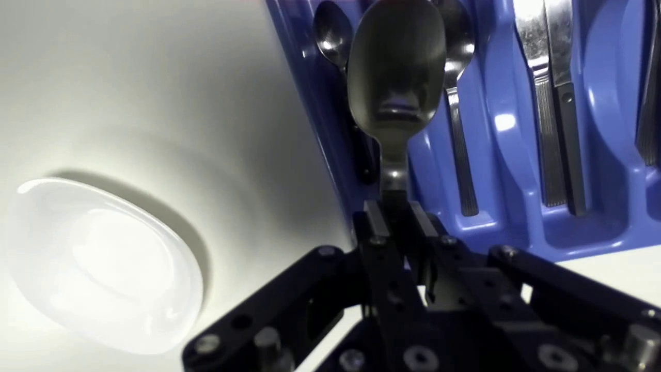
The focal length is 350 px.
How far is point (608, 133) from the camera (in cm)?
26.0
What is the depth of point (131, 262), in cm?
39.7
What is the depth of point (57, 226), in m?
0.382
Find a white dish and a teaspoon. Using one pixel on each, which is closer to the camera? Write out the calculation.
White dish: at (113, 268), depth: about 40.4 cm
Teaspoon: at (396, 95), depth: about 15.6 cm
Compare the depths: 15.6 < 40.4
Closer: teaspoon
